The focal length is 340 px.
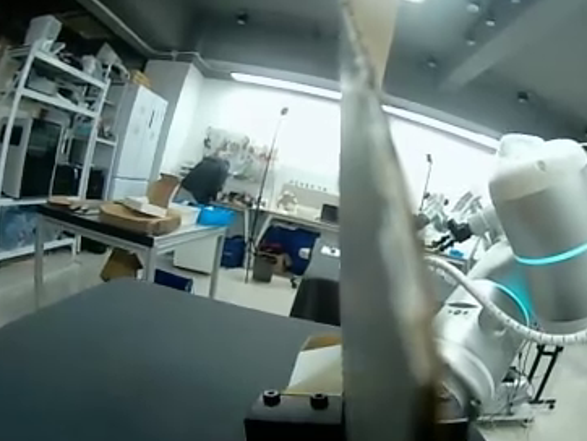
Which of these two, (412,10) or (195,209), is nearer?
(195,209)

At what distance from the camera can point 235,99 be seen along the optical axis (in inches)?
192.89

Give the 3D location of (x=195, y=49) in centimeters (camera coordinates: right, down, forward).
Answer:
(-148.8, -242.6, 431.7)

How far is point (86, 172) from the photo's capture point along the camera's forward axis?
9.697 ft

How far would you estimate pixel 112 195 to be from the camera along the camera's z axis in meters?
3.434

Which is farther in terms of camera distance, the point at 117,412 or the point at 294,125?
the point at 294,125

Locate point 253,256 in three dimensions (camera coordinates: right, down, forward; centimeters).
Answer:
(-46.1, 41.3, 390.3)

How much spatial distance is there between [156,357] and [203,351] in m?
0.081

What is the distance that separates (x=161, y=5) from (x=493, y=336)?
4.527 meters

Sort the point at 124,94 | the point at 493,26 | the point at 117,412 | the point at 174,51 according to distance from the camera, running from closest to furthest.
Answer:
the point at 117,412 → the point at 493,26 → the point at 124,94 → the point at 174,51

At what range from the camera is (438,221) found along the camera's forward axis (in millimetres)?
2039

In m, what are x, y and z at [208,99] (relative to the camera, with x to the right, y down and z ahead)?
(-1.351, -1.837, 4.905)

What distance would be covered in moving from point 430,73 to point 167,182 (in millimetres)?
4098

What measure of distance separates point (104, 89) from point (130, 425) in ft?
11.380

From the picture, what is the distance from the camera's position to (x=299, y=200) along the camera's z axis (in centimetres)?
466.7

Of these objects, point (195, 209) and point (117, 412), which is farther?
point (195, 209)

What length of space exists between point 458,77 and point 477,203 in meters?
2.456

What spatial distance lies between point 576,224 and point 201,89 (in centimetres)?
533.5

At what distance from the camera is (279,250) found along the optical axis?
13.773ft

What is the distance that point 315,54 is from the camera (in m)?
4.326

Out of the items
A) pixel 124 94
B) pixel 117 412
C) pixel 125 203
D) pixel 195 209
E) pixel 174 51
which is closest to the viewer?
pixel 117 412

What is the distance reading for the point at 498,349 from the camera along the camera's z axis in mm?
259

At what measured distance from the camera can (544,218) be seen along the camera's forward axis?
218mm
